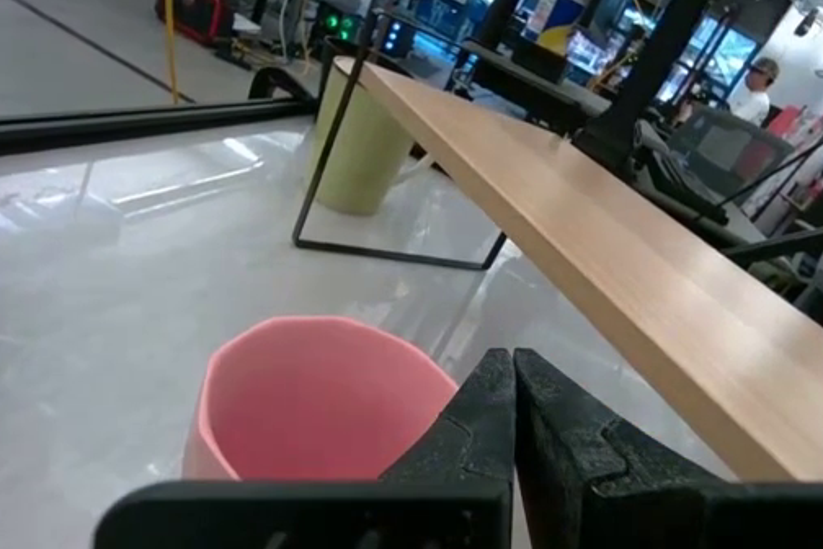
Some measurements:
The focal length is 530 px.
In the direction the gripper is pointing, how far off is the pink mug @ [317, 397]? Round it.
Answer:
Something like 8 centimeters.
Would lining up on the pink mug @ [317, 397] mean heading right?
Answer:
No
